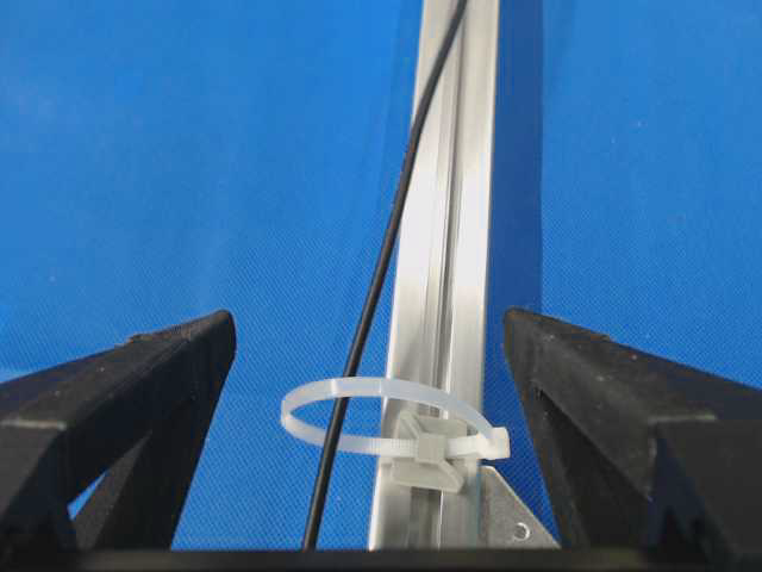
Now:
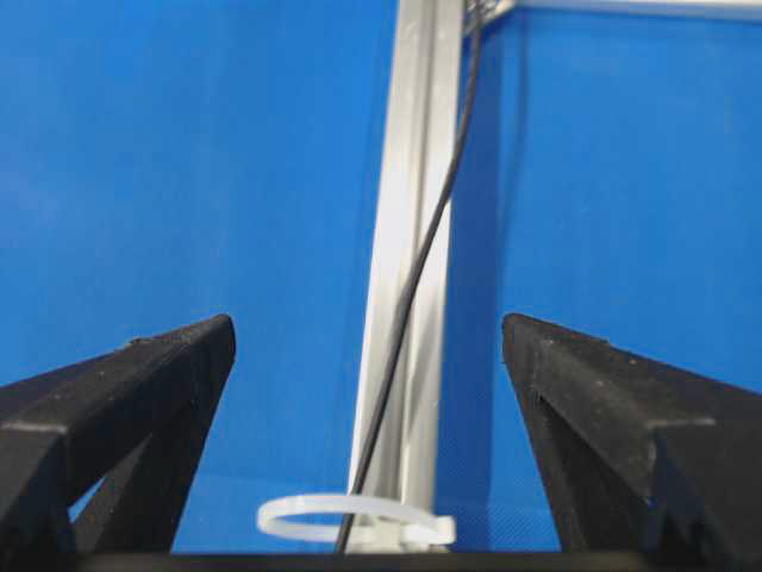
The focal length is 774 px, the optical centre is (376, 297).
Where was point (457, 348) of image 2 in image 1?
[501, 263]
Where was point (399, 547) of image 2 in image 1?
[445, 464]
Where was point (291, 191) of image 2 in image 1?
[315, 97]
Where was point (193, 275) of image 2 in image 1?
[206, 183]
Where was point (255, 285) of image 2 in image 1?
[275, 194]
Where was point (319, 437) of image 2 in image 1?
[346, 356]
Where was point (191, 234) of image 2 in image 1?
[204, 140]
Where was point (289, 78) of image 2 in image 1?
out of view
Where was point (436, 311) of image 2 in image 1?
[481, 211]
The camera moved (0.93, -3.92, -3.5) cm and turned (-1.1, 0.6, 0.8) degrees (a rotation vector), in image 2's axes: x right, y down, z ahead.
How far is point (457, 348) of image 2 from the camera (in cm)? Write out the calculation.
Same point in image 1: (501, 263)
Lens distortion: small
Corrected for the turn = (501, 263) rotated by (1.1, -0.6, -0.8) degrees = (492, 246)
Disparity in y = 246 − 348 = -102 px
Pixels from centre = 246 − 297 = -51 px
Depth = (focal length × move down − pixels from centre × move ahead) / disparity = (774 × (-3.92) − (-51) × (-3.5)) / (-102) = (-3034.08 − 178.5) / (-102) = -3212.58 / (-102) = 31.5 cm
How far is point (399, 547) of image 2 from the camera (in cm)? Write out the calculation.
Same point in image 1: (445, 464)
Lens distortion: small
Corrected for the turn = (445, 464) rotated by (1.1, -0.6, -0.8) degrees = (439, 447)
Disparity in y = 447 − 547 = -100 px
Pixels from centre = 447 − 297 = 150 px
Depth = (focal length × move down − pixels from centre × move ahead) / disparity = (774 × (-3.92) − 150 × (-3.5)) / (-100) = (-3034.08 − (-525)) / (-100) = -2509.08 / (-100) = 25.1 cm
